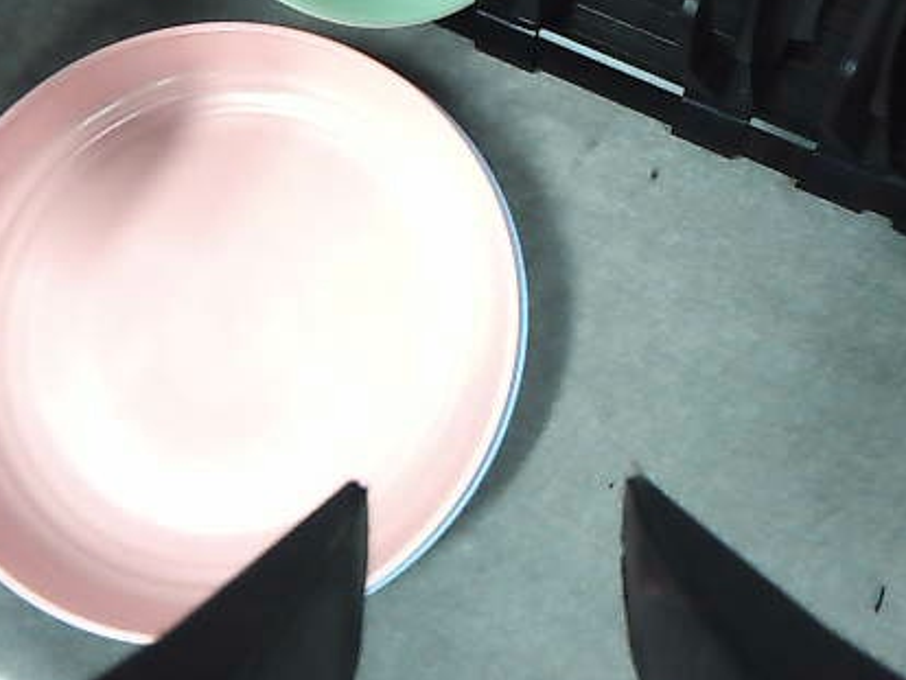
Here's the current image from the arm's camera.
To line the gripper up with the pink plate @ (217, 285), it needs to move 10 cm to the left.
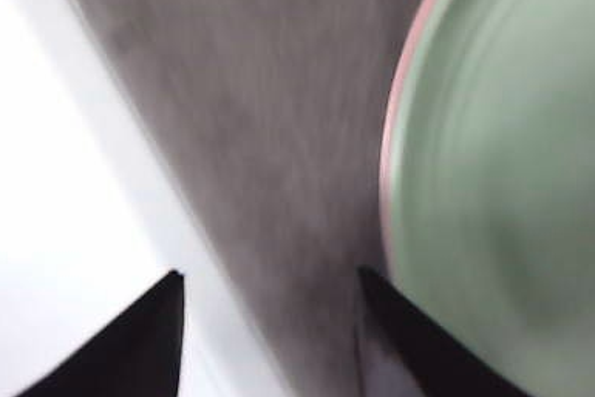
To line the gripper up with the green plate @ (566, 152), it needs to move 9 cm to the right.
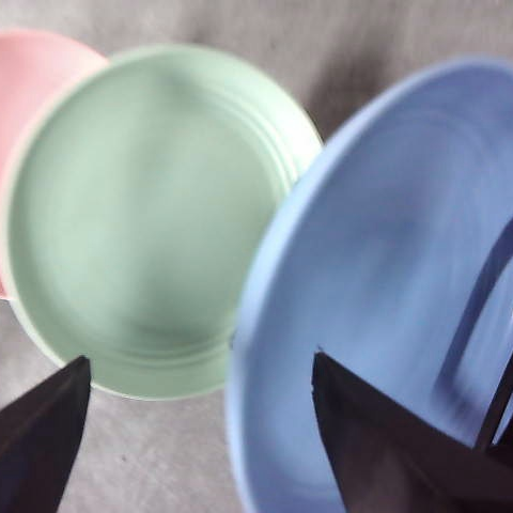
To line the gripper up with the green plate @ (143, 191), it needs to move 3 cm to the left.
